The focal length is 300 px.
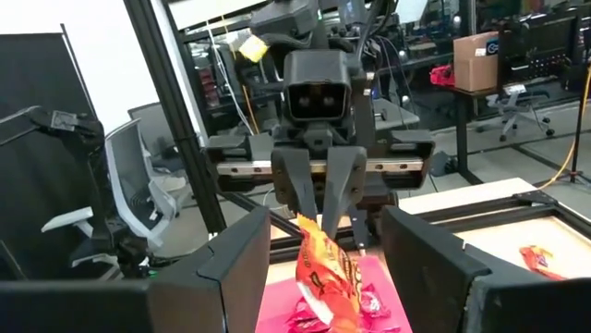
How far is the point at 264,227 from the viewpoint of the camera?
0.090 meters

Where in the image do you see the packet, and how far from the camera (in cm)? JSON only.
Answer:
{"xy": [323, 264], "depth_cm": 17.0}

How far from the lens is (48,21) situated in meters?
2.004

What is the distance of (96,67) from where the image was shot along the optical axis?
233.7cm

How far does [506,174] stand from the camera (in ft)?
8.123

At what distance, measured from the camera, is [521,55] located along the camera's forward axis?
1.886m

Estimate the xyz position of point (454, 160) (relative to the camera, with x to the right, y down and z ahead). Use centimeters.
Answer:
(141.7, -5.4, 275.5)

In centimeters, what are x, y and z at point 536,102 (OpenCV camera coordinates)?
(258.7, -70.6, 326.8)

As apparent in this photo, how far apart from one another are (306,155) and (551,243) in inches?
23.76

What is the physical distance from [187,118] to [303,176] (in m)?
0.443

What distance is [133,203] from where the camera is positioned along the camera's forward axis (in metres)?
1.632

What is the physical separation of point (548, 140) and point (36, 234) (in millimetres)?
4211

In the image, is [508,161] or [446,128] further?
[446,128]

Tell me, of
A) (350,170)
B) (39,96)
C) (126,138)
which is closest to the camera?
(350,170)

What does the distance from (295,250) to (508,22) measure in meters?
2.113

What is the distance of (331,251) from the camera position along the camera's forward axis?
0.176 metres

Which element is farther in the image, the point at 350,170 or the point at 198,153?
the point at 198,153

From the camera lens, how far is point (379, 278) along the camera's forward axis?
1.766ft
